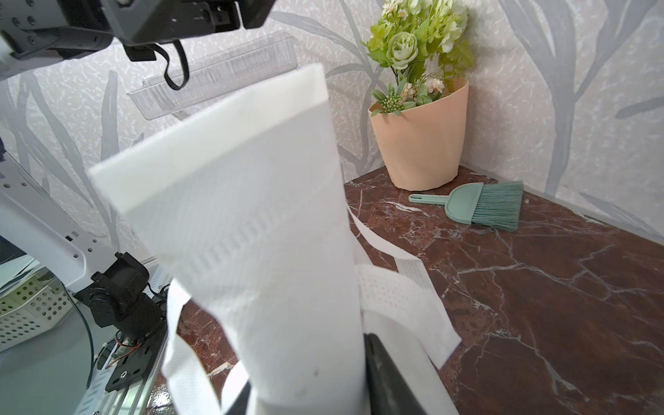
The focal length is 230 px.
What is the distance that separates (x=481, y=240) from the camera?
377mm

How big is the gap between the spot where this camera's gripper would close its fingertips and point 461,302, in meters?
0.288

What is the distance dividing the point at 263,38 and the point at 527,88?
1.860 feet

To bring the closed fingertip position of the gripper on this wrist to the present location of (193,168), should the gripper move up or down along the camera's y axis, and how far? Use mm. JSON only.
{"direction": "up", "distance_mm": 58}

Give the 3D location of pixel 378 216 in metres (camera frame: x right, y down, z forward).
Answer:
(0.120, 0.015, 0.518)

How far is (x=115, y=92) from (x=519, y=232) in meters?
0.874

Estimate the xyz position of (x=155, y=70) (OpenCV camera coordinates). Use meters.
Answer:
(-0.400, -0.307, 0.553)

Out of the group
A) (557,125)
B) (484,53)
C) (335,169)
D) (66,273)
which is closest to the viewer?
(335,169)

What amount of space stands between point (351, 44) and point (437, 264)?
22.22 inches

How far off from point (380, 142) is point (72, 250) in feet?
1.872

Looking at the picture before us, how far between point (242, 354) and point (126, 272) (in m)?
0.475

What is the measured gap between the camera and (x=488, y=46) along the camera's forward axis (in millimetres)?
442

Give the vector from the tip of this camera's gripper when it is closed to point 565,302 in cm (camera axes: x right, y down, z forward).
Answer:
(28.0, 5.1, 17.6)

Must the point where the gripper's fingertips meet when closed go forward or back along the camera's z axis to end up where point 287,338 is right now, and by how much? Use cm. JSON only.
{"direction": "back", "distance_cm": 3.2}

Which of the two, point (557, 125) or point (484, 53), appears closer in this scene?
point (557, 125)

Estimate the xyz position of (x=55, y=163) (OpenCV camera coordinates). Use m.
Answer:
(-0.668, -0.107, 0.579)

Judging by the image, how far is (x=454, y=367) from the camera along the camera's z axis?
25.6cm

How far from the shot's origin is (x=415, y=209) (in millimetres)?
497

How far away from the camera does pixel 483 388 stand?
9.25 inches

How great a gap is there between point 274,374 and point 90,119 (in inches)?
30.73

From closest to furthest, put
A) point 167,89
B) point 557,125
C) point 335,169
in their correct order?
point 335,169 < point 557,125 < point 167,89

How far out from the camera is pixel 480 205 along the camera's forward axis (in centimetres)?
42.7

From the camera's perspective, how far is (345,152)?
0.743m

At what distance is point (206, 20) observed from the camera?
190 millimetres

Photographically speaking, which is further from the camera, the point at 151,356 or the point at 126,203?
the point at 151,356

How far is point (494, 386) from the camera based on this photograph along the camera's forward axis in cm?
23.4

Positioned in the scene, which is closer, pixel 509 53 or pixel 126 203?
pixel 126 203
